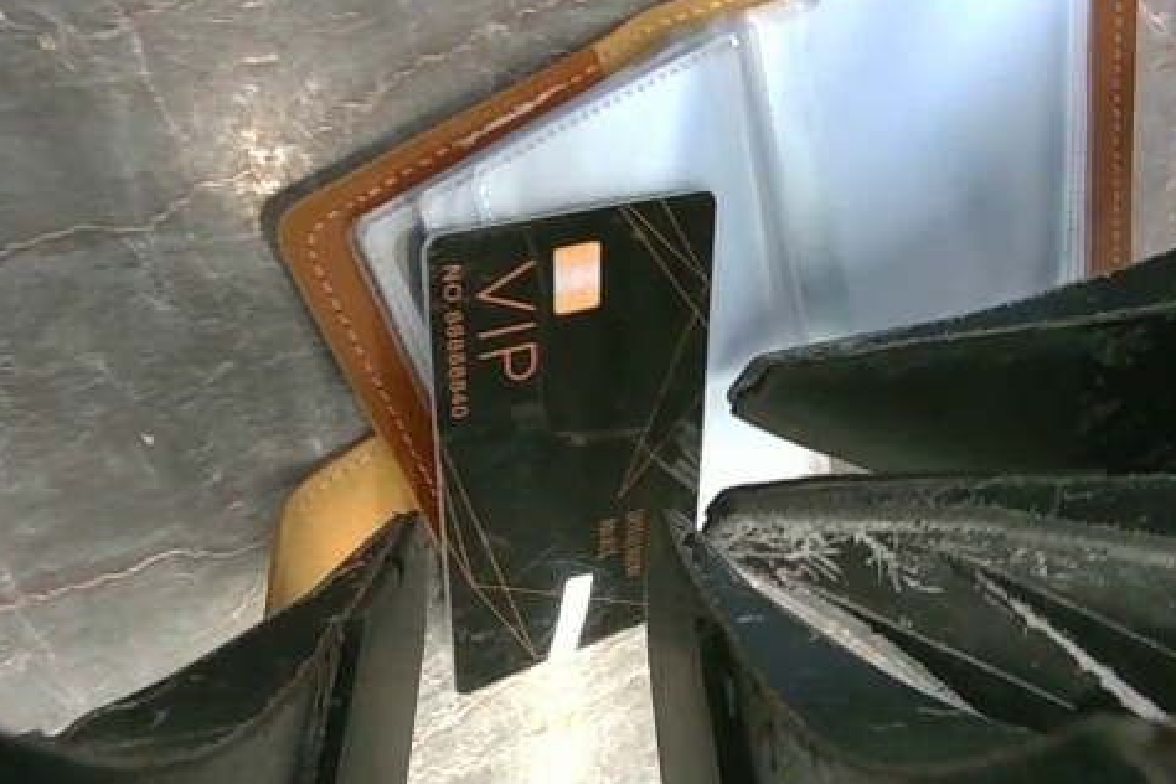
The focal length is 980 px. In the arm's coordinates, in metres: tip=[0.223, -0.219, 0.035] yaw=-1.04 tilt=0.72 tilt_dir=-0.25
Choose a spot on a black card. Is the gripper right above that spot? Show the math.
Black card: at (566, 321)
Where the gripper would land: (484, 502)
Error right in the image: about 0.014 m
Error up in the image: about 0.029 m
Image right, in the arm's axes = (cos(yaw), sin(yaw)) = (cos(-1.04), sin(-1.04)) = (0.506, -0.862)
Image up, in the arm's axes = (-sin(yaw), cos(yaw)) = (0.862, 0.506)
Move = error right * image right + error up * image up = 0.014 * (0.506, -0.862) + 0.029 * (0.862, 0.506) = (0.032, 0.003) m
Target = tip + move = (0.223, -0.219) + (0.032, 0.003) = (0.255, -0.216) m
Length of the move = sqrt(0.032^2 + 0.003^2) = 0.032 m
Lined up (within 0.02 m)? 0.032 >= 0.02, so no
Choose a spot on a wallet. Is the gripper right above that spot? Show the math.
Wallet: at (896, 105)
Where the gripper would land: (484, 502)
Error right in the image: about 0.076 m
Error up in the image: about 0.061 m
Image right, in the arm's axes = (cos(yaw), sin(yaw)) = (cos(-1.04), sin(-1.04)) = (0.506, -0.862)
Image up, in the arm's axes = (-sin(yaw), cos(yaw)) = (0.862, 0.506)
Move = error right * image right + error up * image up = 0.076 * (0.506, -0.862) + 0.061 * (0.862, 0.506) = (0.091, -0.035) m
Target = tip + move = (0.223, -0.219) + (0.091, -0.035) = (0.314, -0.254) m
Length of the move = sqrt(0.091^2 + (-0.035)^2) = 0.097 m
Lined up (within 0.02 m)? 0.097 >= 0.02, so no
